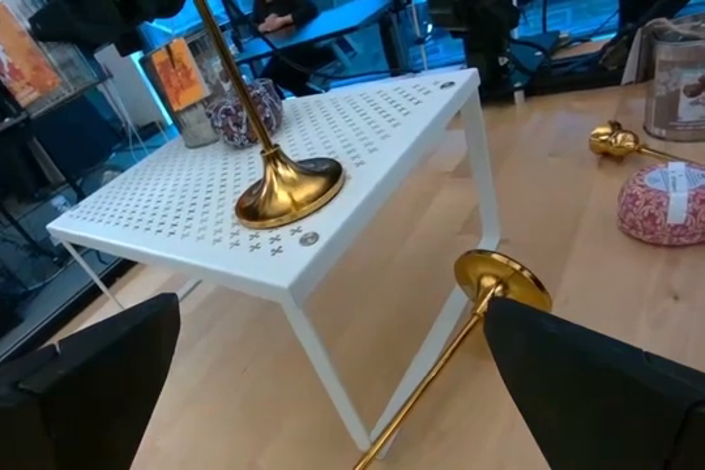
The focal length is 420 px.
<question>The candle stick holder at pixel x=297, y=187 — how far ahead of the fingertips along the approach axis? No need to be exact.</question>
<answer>13 cm</answer>
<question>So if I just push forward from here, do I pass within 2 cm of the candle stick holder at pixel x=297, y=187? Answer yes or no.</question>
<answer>yes</answer>
